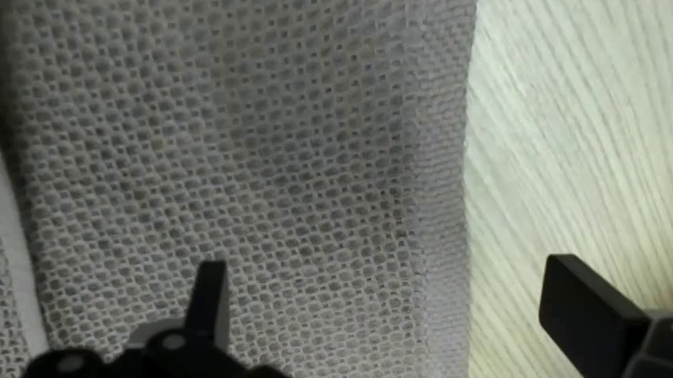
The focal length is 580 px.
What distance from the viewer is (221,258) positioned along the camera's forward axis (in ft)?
0.660

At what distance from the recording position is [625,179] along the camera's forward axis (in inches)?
8.63

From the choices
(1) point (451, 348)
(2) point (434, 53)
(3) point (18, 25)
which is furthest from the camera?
(1) point (451, 348)

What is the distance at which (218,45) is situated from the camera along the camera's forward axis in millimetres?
174

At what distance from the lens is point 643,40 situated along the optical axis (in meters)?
0.200

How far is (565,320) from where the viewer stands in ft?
0.500

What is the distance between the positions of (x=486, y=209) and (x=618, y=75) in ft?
0.196

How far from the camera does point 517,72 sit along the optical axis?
197 millimetres

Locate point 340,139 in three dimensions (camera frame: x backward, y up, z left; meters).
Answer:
(-0.191, 0.016, -0.001)

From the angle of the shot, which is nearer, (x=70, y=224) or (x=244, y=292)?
(x=70, y=224)

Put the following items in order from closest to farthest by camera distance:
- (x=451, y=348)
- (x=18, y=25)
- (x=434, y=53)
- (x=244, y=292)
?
(x=18, y=25) → (x=434, y=53) → (x=244, y=292) → (x=451, y=348)

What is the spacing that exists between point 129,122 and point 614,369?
145 mm

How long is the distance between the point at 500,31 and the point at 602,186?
7.1 cm

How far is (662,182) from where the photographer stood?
22.2 cm

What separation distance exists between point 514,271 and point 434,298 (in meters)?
0.032

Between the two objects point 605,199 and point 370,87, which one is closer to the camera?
point 370,87

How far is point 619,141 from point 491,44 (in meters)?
0.060

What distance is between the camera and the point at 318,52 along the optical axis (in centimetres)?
18.0

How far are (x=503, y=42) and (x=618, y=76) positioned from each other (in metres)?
0.042

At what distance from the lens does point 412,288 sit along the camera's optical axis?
8.58 inches

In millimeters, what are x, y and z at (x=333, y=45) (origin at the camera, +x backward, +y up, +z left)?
(-180, 44, 1)

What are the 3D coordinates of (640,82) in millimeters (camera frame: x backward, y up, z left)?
(-206, 35, -99)

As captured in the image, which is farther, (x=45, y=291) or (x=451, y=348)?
(x=451, y=348)
